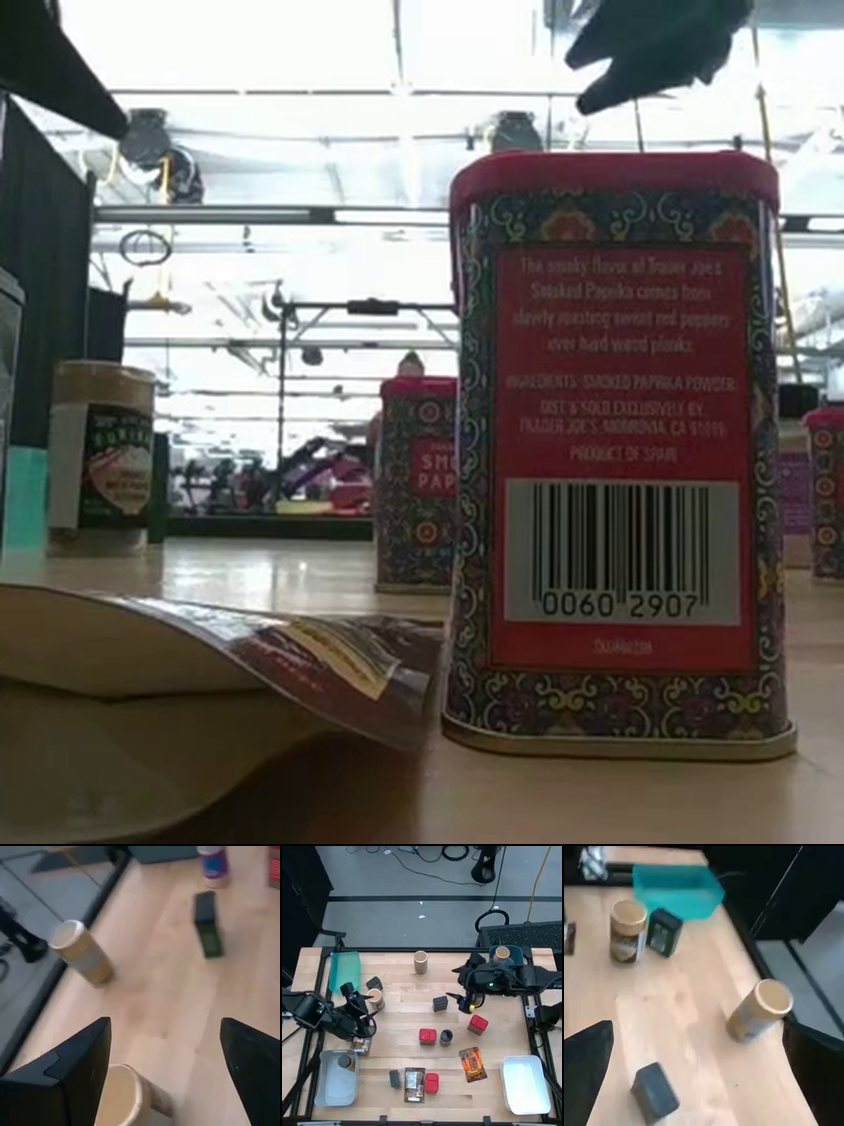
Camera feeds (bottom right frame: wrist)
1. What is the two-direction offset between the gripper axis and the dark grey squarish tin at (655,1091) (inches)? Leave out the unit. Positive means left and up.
(1.3, -6.0)
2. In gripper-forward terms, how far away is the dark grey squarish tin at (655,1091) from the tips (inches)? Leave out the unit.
5.0
